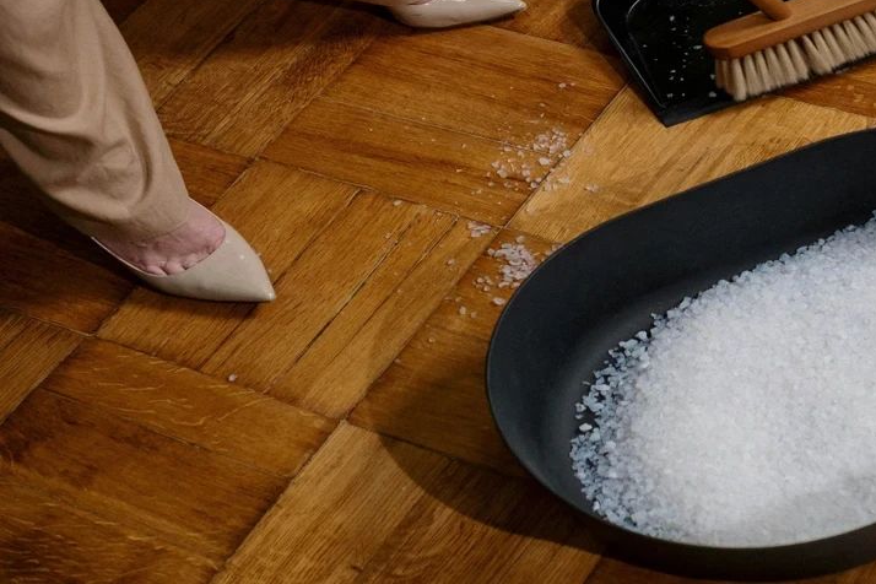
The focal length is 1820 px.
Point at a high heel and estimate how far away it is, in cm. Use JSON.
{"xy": [215, 275], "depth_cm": 176.0}
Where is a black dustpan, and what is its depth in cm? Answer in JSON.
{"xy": [702, 3], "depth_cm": 195.4}
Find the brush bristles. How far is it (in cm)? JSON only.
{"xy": [834, 46], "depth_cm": 181.7}
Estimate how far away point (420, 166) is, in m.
1.858
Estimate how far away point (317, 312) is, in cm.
174.6
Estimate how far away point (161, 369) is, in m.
1.733
